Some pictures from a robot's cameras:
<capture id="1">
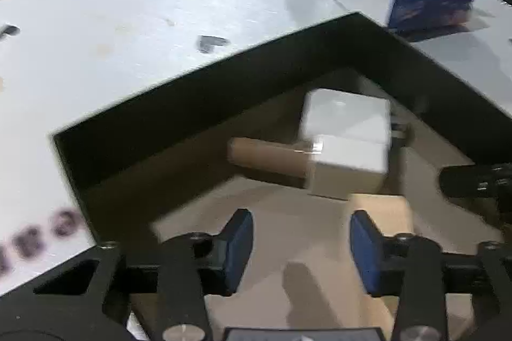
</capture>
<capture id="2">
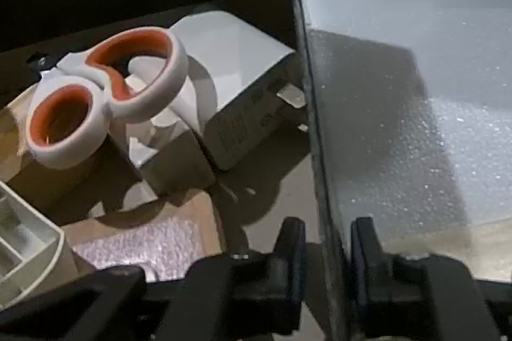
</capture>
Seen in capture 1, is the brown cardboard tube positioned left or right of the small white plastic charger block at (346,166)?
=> left
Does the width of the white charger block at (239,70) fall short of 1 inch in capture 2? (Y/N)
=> N
